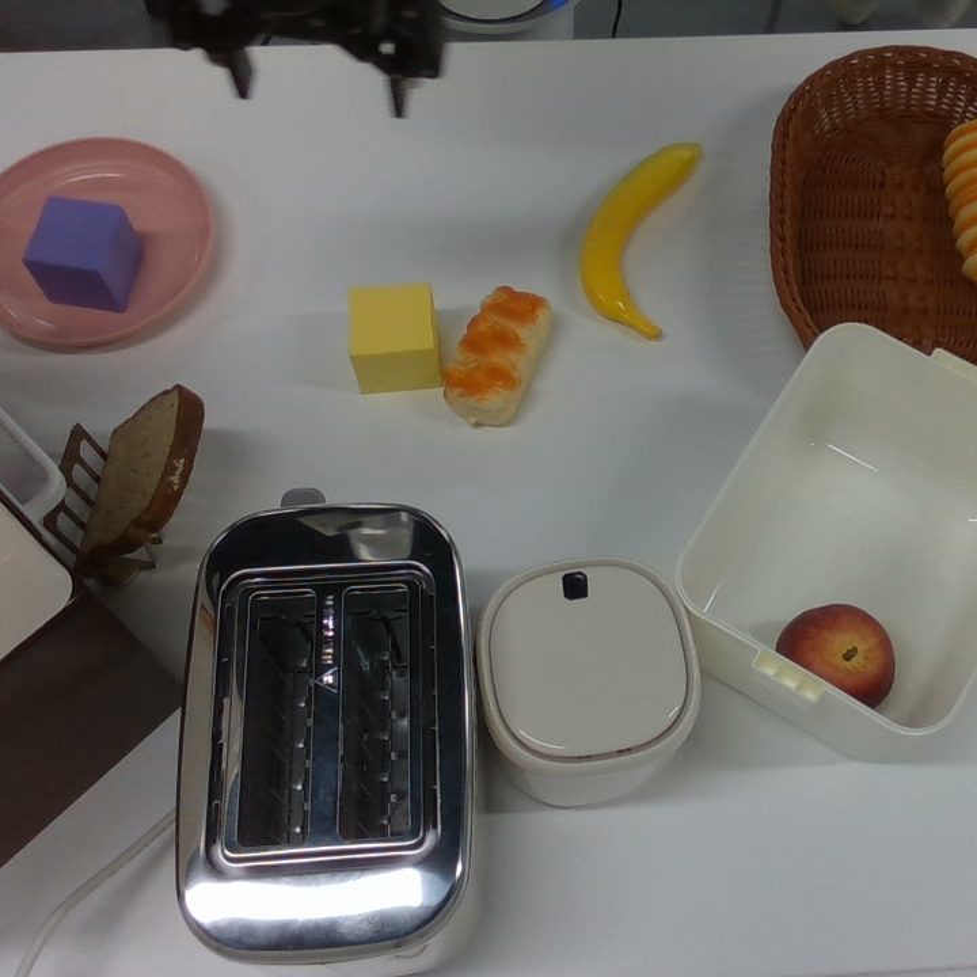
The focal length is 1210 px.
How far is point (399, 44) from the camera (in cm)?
67.3
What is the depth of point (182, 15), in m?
0.643
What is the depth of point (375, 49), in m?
0.652
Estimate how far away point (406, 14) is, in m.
0.624
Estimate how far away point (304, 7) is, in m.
0.592
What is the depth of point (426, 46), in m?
0.647
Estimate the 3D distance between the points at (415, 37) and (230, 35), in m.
0.101
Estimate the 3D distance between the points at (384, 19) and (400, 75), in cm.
3.0
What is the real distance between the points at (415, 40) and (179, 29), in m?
0.131
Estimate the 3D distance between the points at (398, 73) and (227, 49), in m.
0.095
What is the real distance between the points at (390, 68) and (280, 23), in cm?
6.2
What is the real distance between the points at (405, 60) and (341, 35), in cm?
4.2
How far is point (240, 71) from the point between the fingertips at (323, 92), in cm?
4.8
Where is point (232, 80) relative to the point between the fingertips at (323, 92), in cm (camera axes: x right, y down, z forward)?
-4.8, 0.0, -2.1
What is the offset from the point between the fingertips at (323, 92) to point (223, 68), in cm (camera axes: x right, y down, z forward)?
-5.2, -0.6, -2.4
